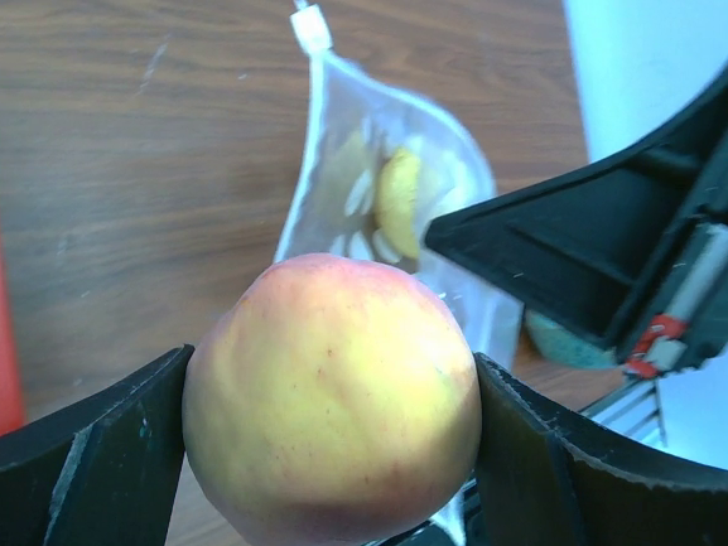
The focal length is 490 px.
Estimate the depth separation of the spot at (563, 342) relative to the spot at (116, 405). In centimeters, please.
36.0 cm.
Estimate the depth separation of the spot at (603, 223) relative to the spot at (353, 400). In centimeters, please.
6.7 cm.
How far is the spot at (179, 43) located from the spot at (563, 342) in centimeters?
39.7 cm.
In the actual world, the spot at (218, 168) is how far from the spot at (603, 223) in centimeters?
23.6 cm.
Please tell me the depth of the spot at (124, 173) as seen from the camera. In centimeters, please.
28.2 cm.
